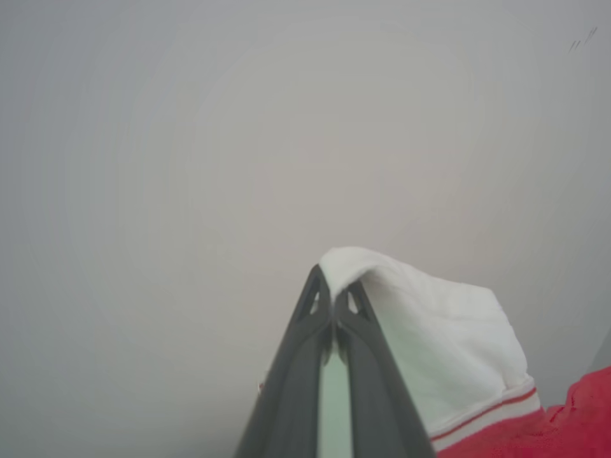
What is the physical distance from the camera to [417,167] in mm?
406

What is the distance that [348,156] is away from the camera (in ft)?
1.284

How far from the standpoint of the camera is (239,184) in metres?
0.391

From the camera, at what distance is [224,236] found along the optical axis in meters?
0.409

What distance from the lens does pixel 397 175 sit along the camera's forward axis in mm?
408

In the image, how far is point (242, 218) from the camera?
1.328 feet

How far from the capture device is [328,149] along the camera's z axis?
38.8 cm
